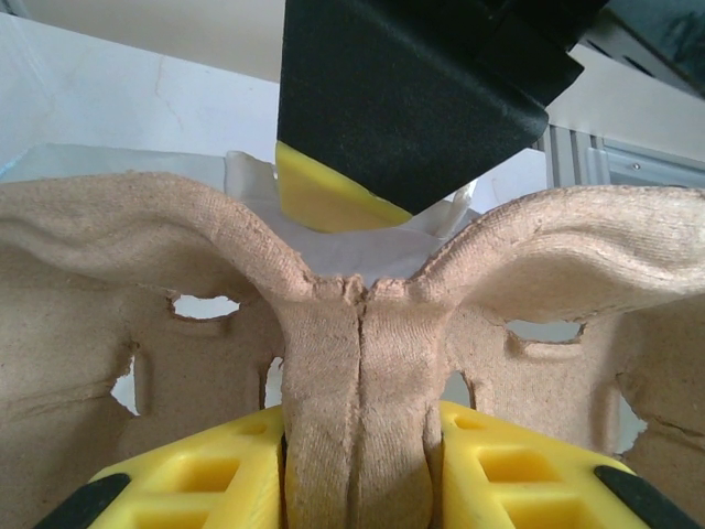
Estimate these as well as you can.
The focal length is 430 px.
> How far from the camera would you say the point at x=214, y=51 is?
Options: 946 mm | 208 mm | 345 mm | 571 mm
571 mm
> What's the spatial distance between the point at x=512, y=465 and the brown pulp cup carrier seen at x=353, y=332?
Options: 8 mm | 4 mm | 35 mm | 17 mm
35 mm
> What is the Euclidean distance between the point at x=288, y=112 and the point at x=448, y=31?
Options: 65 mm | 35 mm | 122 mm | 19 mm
35 mm
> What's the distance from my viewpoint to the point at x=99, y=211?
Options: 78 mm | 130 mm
78 mm
